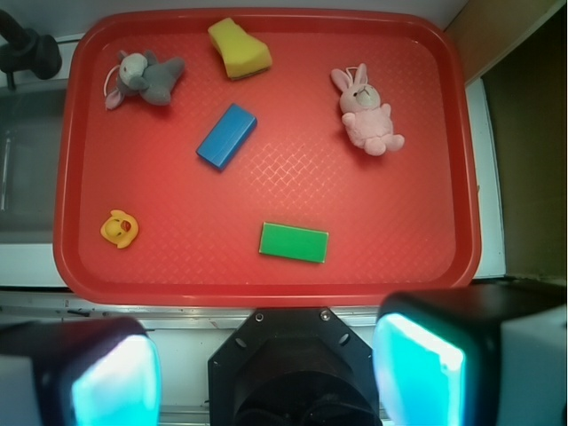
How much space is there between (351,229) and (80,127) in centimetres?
29.6

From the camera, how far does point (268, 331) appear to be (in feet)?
0.84

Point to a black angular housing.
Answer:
[288,359]

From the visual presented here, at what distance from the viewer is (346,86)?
11.71 inches

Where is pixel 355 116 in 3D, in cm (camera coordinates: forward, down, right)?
(28.7, -10.0, 8.5)

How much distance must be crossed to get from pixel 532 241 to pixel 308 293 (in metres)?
0.23

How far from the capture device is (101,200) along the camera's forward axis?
0.29 m

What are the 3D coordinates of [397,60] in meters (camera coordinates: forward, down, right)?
(0.310, -0.172, 0.140)

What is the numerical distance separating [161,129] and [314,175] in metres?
0.16

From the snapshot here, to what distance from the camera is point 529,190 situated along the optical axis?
27.4 centimetres

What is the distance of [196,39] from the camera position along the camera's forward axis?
0.31 meters

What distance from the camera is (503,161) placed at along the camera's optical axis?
30.4 cm

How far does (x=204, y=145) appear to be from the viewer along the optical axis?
28.7 cm

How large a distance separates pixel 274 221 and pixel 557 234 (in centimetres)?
26.8

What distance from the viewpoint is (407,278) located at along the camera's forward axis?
0.949 ft
